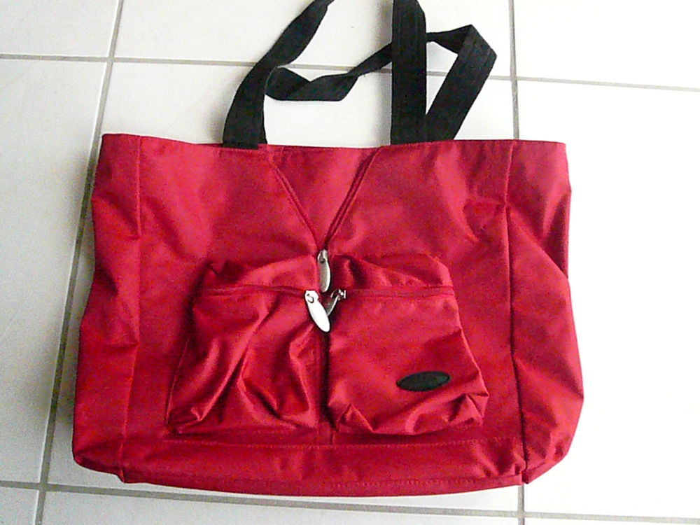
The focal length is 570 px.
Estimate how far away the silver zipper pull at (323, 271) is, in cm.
45.4
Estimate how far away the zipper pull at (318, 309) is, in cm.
44.2
